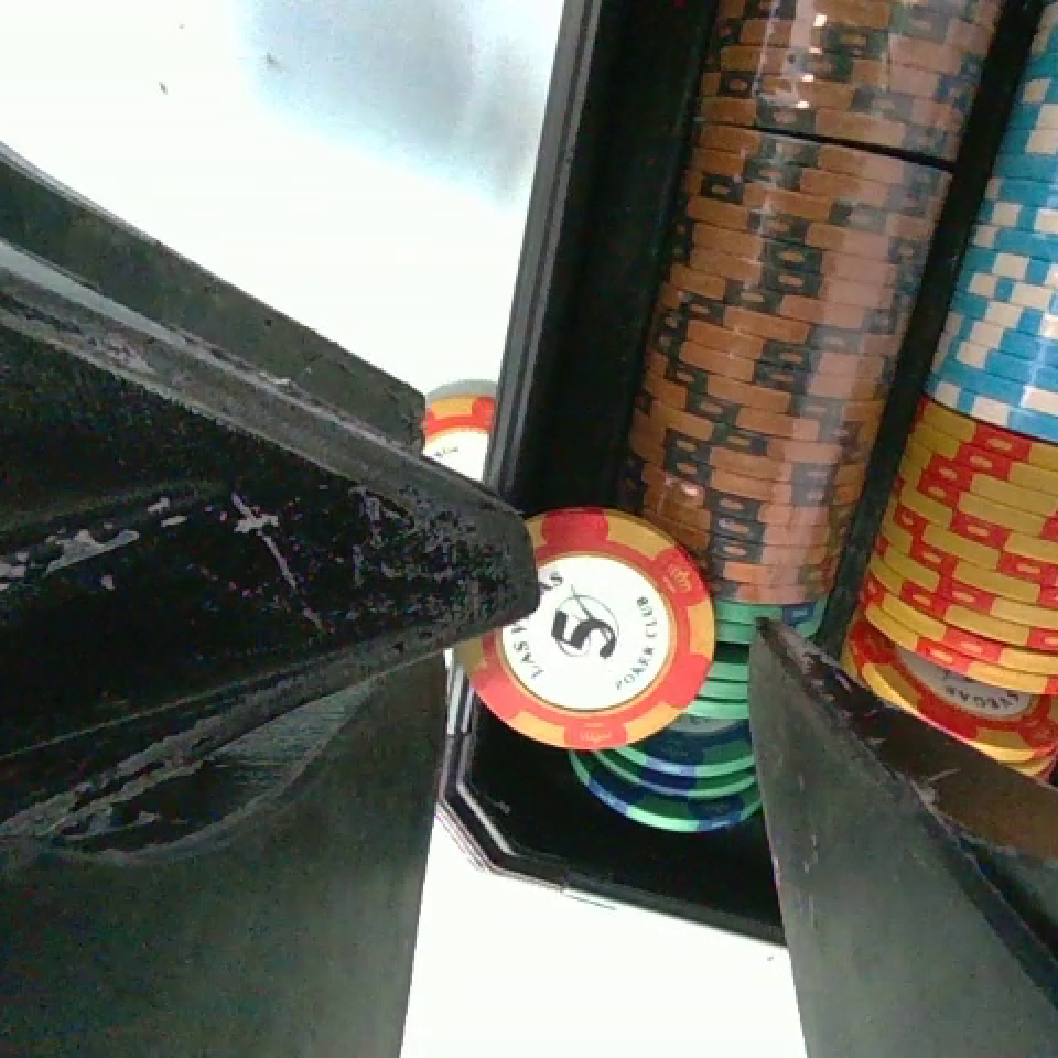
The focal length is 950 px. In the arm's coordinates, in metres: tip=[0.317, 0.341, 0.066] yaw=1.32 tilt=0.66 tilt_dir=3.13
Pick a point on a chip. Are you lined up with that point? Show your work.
Chip: pixel (587, 673)
Going straight down, the gripper lands at: (595, 641)
Error right in the image ≈ -0.001 m
Error up in the image ≈ -0.004 m
Image right, in the arm's axes = (cos(yaw), sin(yaw)) = (cos(1.32), sin(1.32)) = (0.248, 0.969)
Image up, in the arm's axes = (-sin(yaw), cos(yaw)) = (-0.969, 0.248)
Move = error right * image right + error up * image up = -0.001 * (0.248, 0.969) + (-0.004) * (-0.969, 0.248) = (0.004, -0.002) m
New position = tip + move = (0.317, 0.341) + (0.004, -0.002) = (0.321, 0.339) m
Distance to move = sqrt(0.004^2 + (-0.002)^2) = 0.004 m
Lined up (within 0.02 m)? 0.004 < 0.02, so yes
